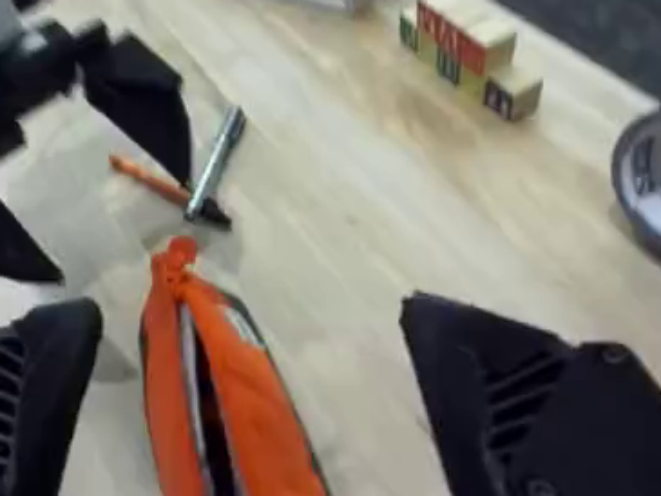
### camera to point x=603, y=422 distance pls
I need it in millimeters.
128 mm

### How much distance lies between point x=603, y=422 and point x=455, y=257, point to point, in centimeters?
35.6 cm

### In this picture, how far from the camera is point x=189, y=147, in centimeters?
40.3 cm

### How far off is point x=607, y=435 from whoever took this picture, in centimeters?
12.5 cm

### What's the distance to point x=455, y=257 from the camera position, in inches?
18.9 in

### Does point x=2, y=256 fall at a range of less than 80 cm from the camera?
yes

